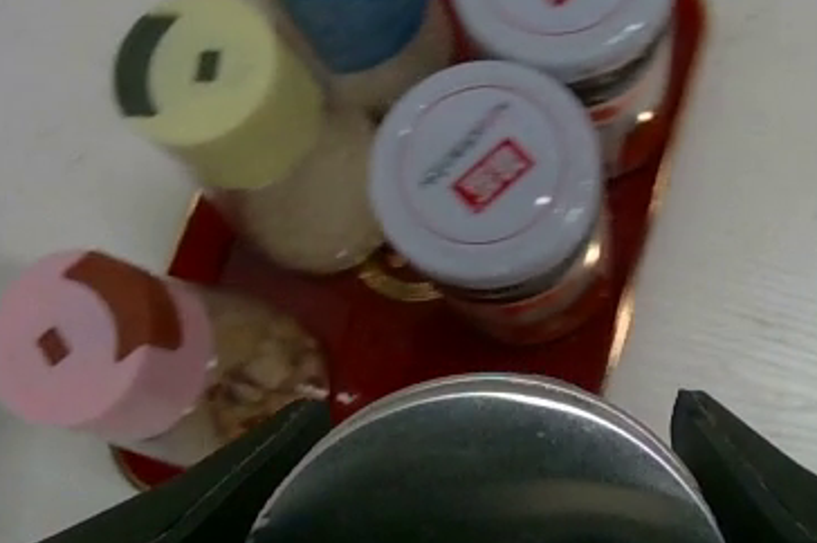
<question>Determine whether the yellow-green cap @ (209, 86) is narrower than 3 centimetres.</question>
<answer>no</answer>
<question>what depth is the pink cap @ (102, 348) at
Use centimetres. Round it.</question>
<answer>22 centimetres</answer>
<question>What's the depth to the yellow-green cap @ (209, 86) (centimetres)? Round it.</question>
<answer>23 centimetres</answer>
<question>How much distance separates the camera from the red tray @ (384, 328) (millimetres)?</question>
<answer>324 millimetres</answer>
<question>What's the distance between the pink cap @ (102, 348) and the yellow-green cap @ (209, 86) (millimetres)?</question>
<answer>74 millimetres</answer>
